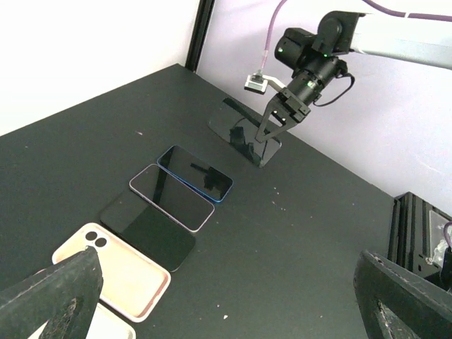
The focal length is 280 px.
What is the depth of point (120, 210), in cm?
44.3
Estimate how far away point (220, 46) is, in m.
0.78
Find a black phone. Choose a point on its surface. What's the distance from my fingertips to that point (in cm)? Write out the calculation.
Where the fingertips would meet: at (228, 267), depth ~ 9.6 cm
Black phone: at (132, 219), depth ~ 43.9 cm
Ahead = object depth - fingertip depth = 43.9 - 9.6 = 34.3 cm
Right of the fingertips ~ -15.0 cm
Down from the fingertips ~ 4.3 cm
Total distance = sqrt(ahead**2 + right**2 + down**2) = sqrt(34.3**2 + (-15.0)**2 + 4.3**2) = 37.7 cm
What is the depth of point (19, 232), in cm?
37.9
